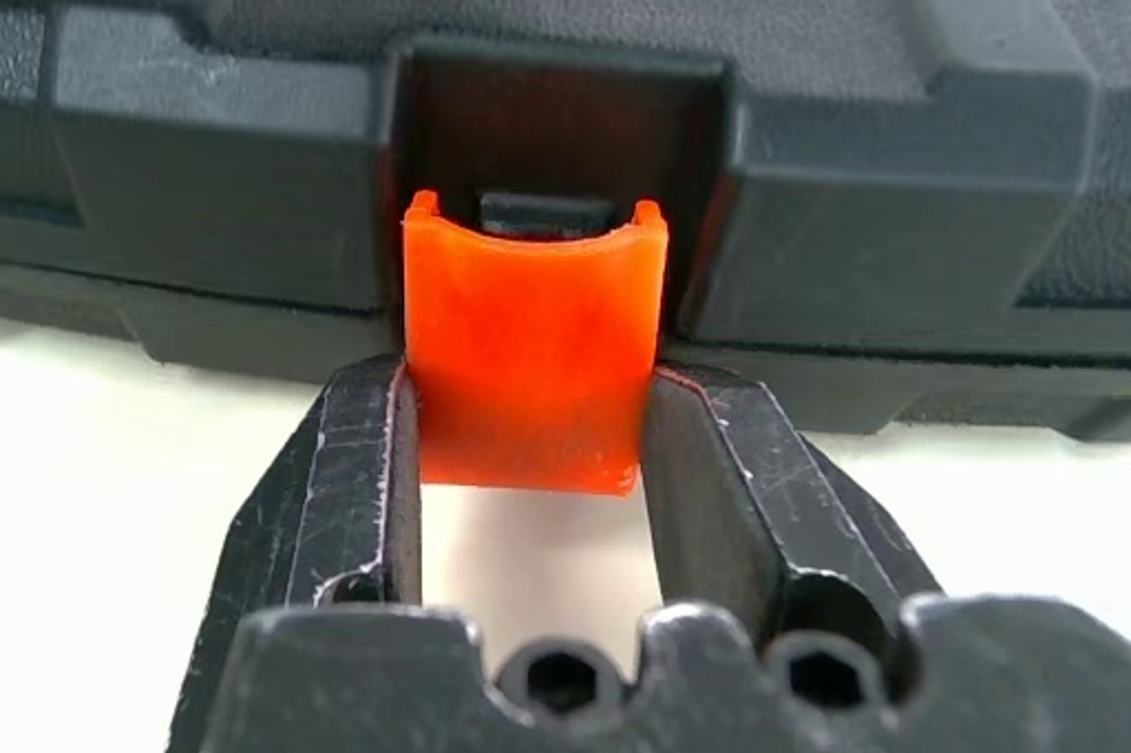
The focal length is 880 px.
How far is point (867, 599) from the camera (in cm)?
6.2
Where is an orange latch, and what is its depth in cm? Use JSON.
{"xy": [531, 334], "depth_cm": 9.4}
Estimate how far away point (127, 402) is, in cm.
13.9
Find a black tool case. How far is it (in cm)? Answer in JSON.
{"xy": [133, 96], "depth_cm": 9.1}
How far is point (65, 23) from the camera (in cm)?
9.5
